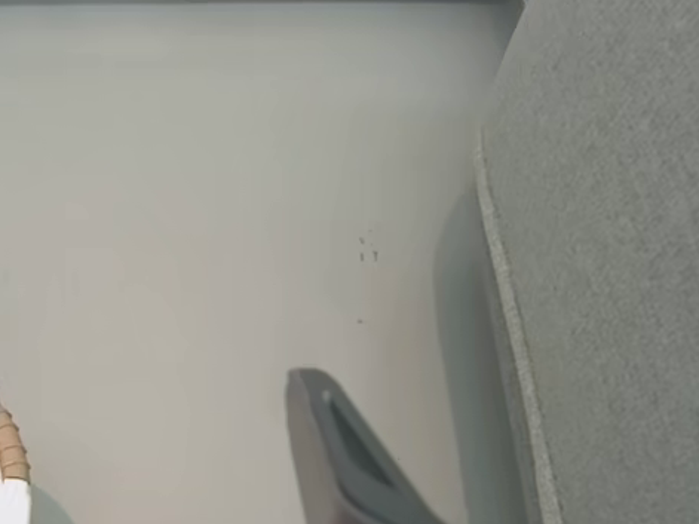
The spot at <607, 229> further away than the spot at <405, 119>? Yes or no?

no

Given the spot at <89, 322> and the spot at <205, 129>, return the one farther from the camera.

spot at <205, 129>

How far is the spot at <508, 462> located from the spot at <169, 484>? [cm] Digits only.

19.5

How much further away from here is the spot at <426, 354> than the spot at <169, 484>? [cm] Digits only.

8.5

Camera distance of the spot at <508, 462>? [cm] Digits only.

45.5

